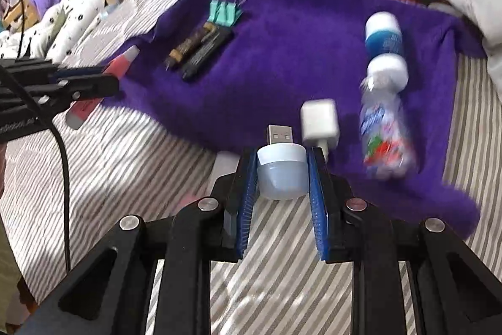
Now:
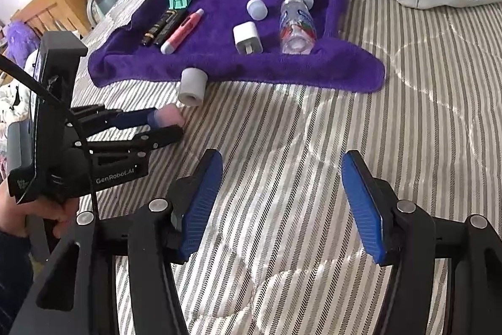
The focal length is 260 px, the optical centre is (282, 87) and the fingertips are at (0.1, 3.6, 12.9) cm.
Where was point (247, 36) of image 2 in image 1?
[323, 130]
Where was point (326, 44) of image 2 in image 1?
[436, 191]
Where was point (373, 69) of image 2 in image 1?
[470, 219]
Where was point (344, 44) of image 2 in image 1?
[455, 194]
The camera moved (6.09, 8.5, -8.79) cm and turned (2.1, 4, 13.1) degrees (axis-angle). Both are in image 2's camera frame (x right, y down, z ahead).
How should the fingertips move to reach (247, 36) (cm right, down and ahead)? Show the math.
Same point in image 1: (323, 130)
Lens distortion: small
With the camera's turn undone = (323, 130) rotated by (-2.1, -4, -13.1) degrees = (315, 131)
Shift in y = 131 - 36 = 95 px
Pixels from centre = 131 - 87 = 44 px
Depth = (focal length · move down - pixels from centre · move ahead) / shift = (260 · 8.5 - 44 · (-8.79)) / 95 = (2210 - (-386.76)) / 95 = 2596.76 / 95 = 27.3 cm
Right of the camera ≈ -3.8 cm
Down from the camera ≈ -5.6 cm
Offset = (right, down, depth) - fingertips = (-3.8, -5.6, 27.3) - (0.1, 3.6, 12.9) = (-3.9, -9.2, 14.4) cm
Between the fingers? no
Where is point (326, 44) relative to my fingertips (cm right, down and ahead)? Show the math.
Same point in image 1: (436, 191)
Lens distortion: too large to triangulate
Estimated depth ≈ 22.2 cm
Right of the camera = (x - centre x) · depth / focal length = (326 - 282) · 22.2 / 260 = 3.8 cm
Down from the camera = (y - centre y) · depth / focal length = (44 - 87) · 22.2 / 260 = -3.7 cm
Offset = (right, down, depth) - fingertips = (3.8, -3.7, 22.2) - (0.1, 3.6, 12.9) = (3.7, -7.3, 9.3) cm
Between the fingers? no
